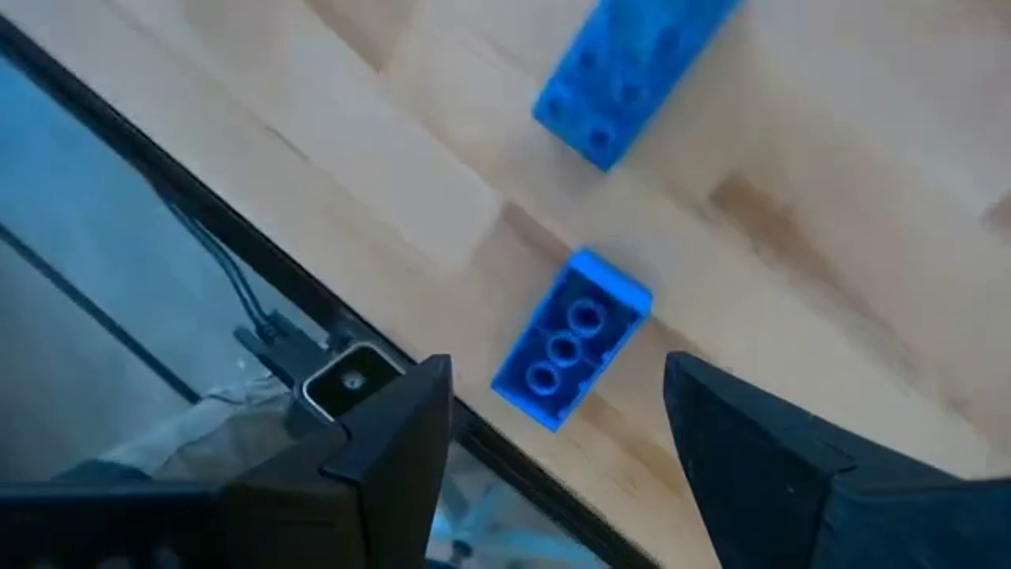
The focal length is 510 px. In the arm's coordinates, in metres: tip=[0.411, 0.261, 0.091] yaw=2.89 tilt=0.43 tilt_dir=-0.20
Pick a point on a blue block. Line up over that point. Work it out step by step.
Blue block: at (591, 313)
Spot straight below the gripper: (648, 253)
Offset right in the image ~ -0.015 m
Offset up in the image ~ -0.019 m
Image right, in the arm's axes = (cos(yaw), sin(yaw)) = (cos(2.89), sin(2.89)) = (-0.969, 0.249)
Image up, in the arm's axes = (-sin(yaw), cos(yaw)) = (-0.249, -0.969)
Move = offset right * image right + offset up * image up = -0.015 * (-0.969, 0.249) + (-0.019) * (-0.249, -0.969) = (0.019, 0.015) m
Goal = tip + move = (0.411, 0.261) + (0.019, 0.015) = (0.430, 0.276) m
Distance to move = sqrt(0.019**2 + 0.015**2) = 0.024 m
Lined up to begin with (within 0.02 m)? 0.024 >= 0.02, so no
